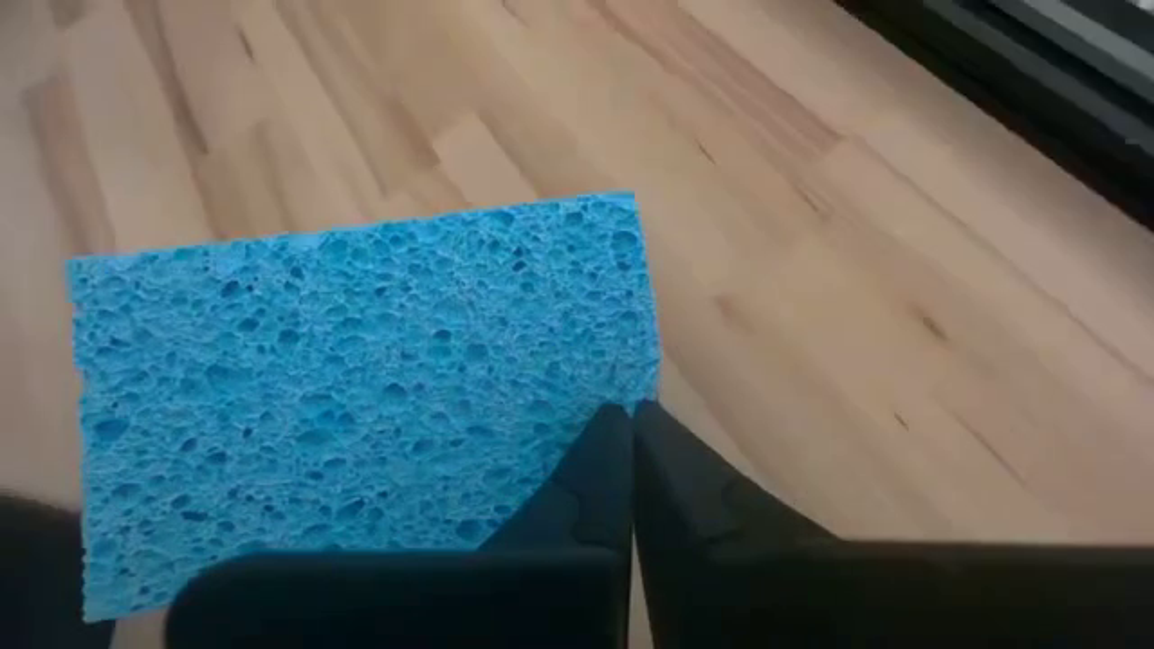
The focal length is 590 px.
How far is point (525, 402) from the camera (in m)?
0.108
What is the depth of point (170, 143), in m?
0.271
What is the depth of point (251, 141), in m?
0.259
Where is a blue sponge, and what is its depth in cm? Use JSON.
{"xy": [350, 379], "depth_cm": 10.7}
